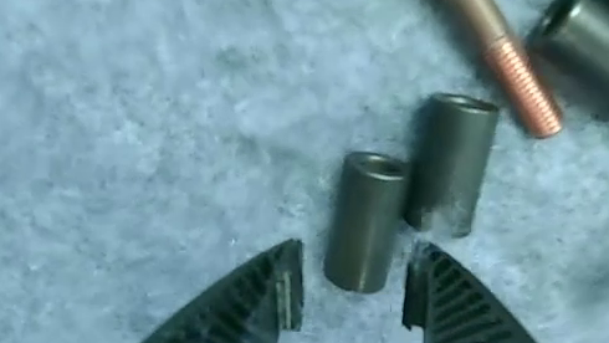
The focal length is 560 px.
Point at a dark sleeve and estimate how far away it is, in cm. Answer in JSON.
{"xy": [364, 221], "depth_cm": 14.1}
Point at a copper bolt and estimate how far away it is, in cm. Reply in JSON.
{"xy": [461, 9], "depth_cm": 13.2}
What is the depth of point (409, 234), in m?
0.157
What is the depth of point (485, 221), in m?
0.155
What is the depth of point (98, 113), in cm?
15.1
